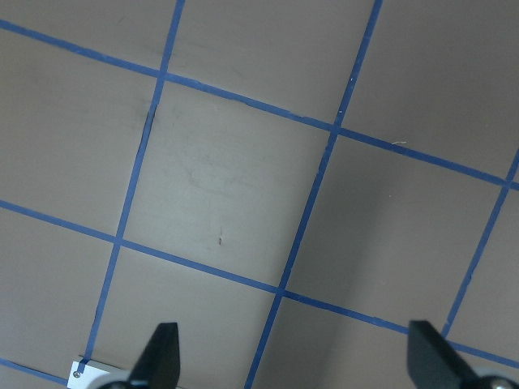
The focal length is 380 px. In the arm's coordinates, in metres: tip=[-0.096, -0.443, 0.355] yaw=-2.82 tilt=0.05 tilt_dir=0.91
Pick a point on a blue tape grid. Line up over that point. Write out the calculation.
Blue tape grid: at (163, 76)
Where the gripper would land: (281, 202)
Gap right in the image ~ -0.156 m
Gap up in the image ~ 0.171 m
Image right, in the arm's axes = (cos(yaw), sin(yaw)) = (cos(-2.82), sin(-2.82)) = (-0.949, -0.316)
Image up, in the arm's axes = (-sin(yaw), cos(yaw)) = (0.316, -0.949)
Move = gap right * image right + gap up * image up = -0.156 * (-0.949, -0.316) + 0.171 * (0.316, -0.949) = (0.202, -0.113) m
New position = tip + move = (-0.096, -0.443) + (0.202, -0.113) = (0.106, -0.556) m
Distance to move = sqrt(0.202**2 + (-0.113)**2) = 0.231 m
Lined up before the move (within 0.02 m)? 0.231 >= 0.02, so no
